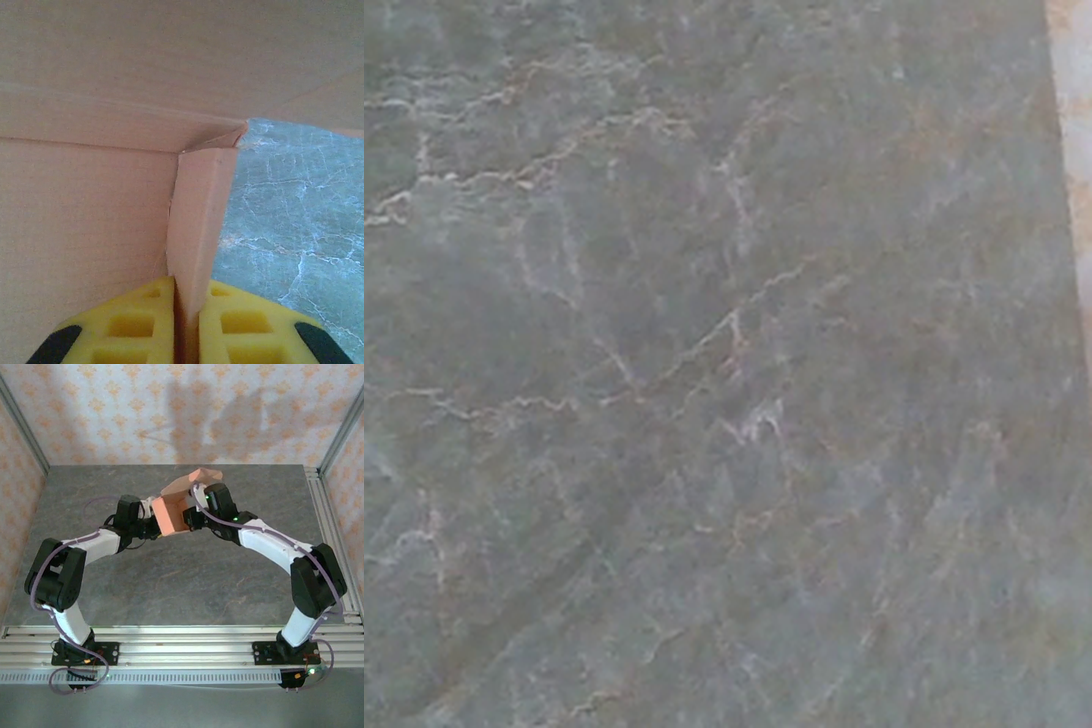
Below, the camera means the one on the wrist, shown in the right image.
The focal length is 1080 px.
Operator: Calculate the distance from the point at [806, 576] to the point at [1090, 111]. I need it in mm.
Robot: 485mm.
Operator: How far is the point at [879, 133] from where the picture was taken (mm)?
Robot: 409mm.
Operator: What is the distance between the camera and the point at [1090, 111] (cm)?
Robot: 70.4cm.
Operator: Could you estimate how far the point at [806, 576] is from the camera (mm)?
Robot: 330mm.
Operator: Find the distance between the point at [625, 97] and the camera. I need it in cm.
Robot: 27.8cm.
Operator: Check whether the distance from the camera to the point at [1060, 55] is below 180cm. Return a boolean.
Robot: True
